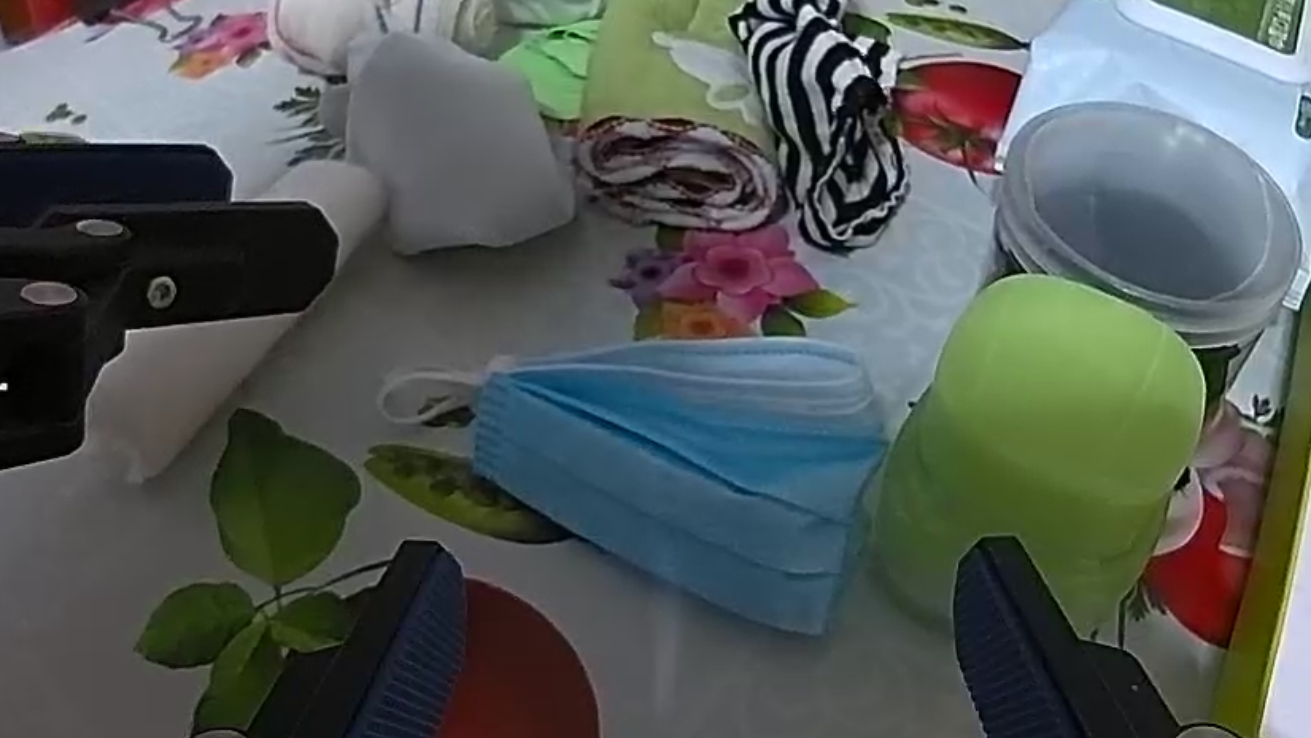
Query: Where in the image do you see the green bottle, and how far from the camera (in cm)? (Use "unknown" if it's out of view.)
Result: column 1041, row 449, 14.8 cm
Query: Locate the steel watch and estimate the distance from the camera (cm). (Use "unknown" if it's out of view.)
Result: unknown
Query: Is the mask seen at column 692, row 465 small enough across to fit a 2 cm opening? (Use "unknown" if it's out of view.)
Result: No.
